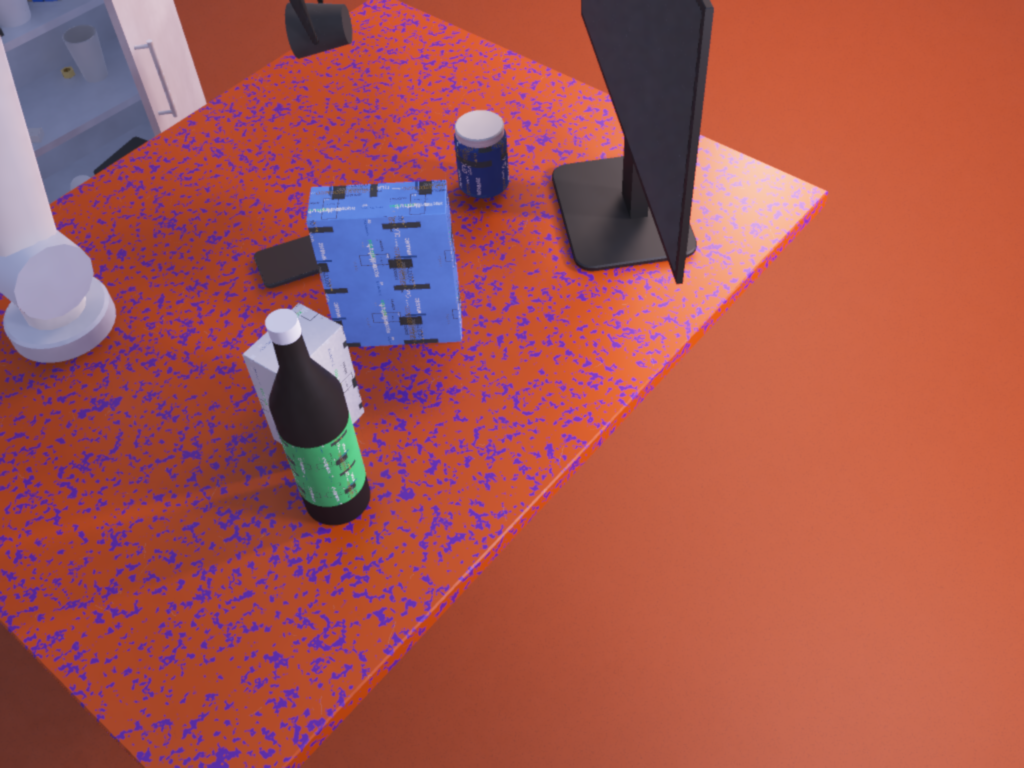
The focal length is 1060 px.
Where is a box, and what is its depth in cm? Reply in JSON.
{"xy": [387, 261], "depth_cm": 124.4}
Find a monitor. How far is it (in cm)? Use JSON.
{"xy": [657, 132], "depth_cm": 119.1}
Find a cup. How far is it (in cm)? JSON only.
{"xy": [324, 26], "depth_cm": 145.8}
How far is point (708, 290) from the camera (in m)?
1.395
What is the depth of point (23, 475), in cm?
125.8
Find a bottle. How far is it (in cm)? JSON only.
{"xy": [315, 428], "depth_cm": 105.5}
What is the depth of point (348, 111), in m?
1.675
